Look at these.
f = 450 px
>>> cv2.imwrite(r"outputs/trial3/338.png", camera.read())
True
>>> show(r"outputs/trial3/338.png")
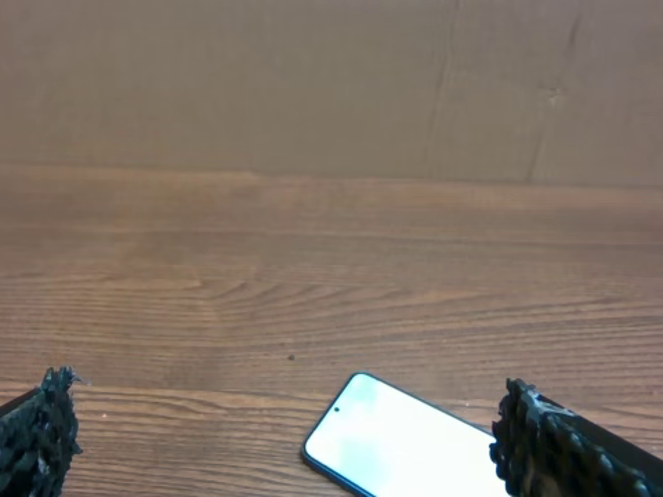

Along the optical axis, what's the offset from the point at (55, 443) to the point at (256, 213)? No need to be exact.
Roughly 0.43 m.
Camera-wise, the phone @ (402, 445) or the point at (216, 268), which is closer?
It looks like the phone @ (402, 445) is nearer.
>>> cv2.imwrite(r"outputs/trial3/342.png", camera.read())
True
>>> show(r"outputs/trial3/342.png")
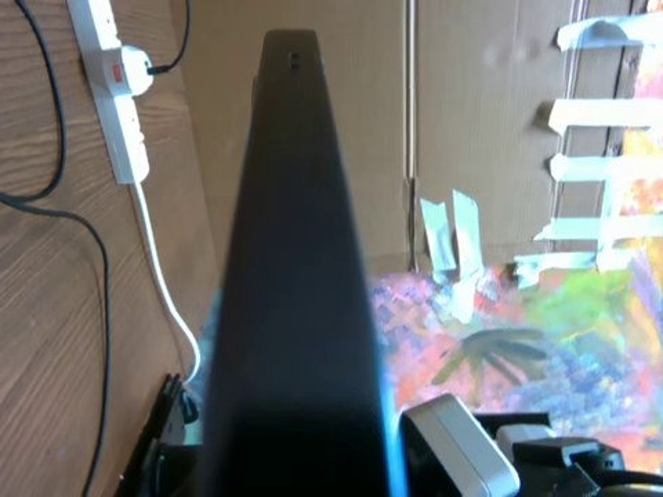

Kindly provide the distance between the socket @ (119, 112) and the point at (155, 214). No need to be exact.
Estimated: 0.19 m.
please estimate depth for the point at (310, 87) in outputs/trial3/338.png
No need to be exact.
Depth: 0.56 m.
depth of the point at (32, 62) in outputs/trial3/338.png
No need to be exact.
I'd say 0.52 m.
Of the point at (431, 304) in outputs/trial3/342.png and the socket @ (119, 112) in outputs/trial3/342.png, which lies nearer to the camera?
The socket @ (119, 112) in outputs/trial3/342.png is closest.
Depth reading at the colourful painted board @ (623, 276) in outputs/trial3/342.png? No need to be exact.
Its depth is about 1.11 m.
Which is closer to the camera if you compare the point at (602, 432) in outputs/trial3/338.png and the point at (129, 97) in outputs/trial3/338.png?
the point at (602, 432) in outputs/trial3/338.png
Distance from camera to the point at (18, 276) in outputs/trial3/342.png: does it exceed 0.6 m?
No
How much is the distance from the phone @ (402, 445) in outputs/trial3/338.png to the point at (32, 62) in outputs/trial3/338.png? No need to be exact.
I get 0.59 m.
